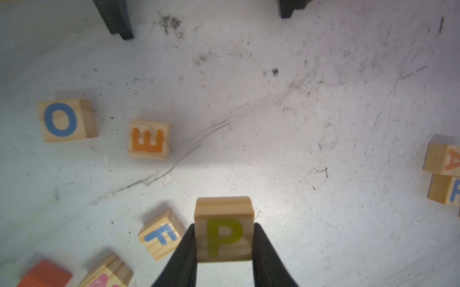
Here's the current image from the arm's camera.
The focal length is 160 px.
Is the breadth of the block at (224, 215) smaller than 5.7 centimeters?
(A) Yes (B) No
A
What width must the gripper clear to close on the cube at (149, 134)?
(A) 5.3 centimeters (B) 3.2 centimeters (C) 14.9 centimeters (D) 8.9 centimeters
B
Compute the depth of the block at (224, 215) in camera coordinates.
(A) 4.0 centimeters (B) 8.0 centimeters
B
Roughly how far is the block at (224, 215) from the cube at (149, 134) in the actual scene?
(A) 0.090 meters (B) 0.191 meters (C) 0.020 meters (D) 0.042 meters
A
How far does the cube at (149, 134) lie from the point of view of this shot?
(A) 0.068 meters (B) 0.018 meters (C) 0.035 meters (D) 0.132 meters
D
